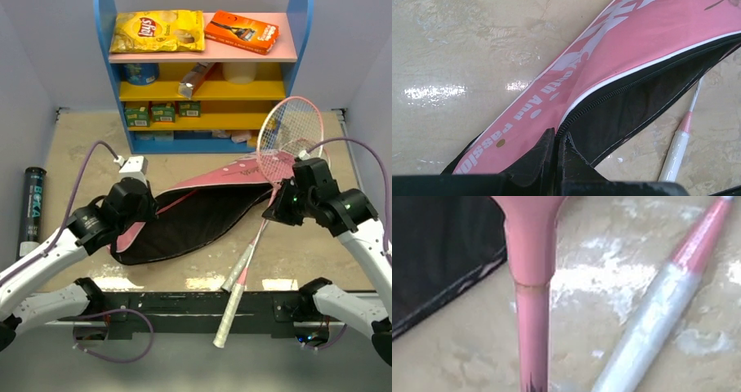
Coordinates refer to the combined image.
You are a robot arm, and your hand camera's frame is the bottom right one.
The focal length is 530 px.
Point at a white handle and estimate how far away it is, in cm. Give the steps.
Position in the image: (644, 346)
Opposite edges: (618, 345), (649, 364)
Apparent size = sqrt((649 - 618)**2 + (364 - 345)**2) = 36 px
Actual size ~ 2.4 cm
Depth = focal length * actual size / apparent size = 530 * 2.4 / 36 = 35.3 cm
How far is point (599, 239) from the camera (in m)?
0.345
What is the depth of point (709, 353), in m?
0.341
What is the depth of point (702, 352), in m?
0.342
